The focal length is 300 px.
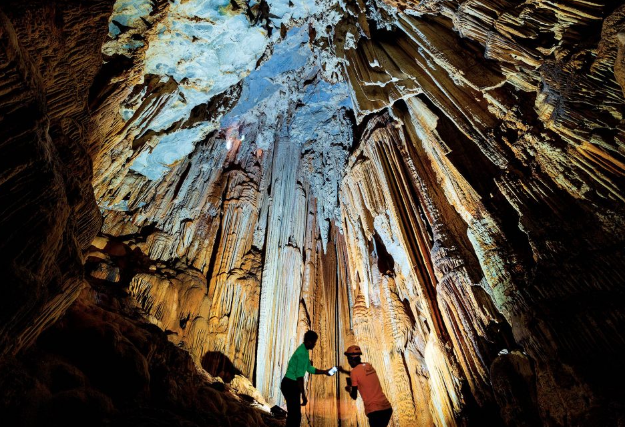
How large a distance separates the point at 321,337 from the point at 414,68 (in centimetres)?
765

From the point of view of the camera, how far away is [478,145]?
4.62m

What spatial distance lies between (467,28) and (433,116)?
148 cm

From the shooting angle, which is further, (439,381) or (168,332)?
(168,332)

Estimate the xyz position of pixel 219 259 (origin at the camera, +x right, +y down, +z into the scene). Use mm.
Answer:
(-3019, 1506, 9925)

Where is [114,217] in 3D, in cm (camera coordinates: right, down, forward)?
(-576, 11, 892)

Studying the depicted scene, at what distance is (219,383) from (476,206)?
5.20 meters

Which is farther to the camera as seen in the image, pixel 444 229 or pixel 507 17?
pixel 444 229

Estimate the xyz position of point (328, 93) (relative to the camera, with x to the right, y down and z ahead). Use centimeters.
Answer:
(69, -503, 1279)

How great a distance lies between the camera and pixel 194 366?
5.07 m

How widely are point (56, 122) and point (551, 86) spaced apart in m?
5.27

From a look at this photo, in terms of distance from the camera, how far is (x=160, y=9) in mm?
6548

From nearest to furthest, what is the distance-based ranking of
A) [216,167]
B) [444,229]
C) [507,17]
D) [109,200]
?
1. [507,17]
2. [444,229]
3. [109,200]
4. [216,167]

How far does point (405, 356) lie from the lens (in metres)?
6.34

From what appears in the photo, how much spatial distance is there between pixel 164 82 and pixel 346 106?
7387 millimetres

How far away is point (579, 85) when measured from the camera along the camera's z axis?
3.24 m

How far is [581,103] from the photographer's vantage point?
128 inches

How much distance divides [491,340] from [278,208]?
857 cm

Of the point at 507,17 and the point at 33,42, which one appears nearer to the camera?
the point at 33,42

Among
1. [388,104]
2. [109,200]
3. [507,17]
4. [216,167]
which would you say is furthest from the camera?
[216,167]

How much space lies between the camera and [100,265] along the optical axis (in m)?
7.19

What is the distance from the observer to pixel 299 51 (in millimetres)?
12009

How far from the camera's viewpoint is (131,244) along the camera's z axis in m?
8.75
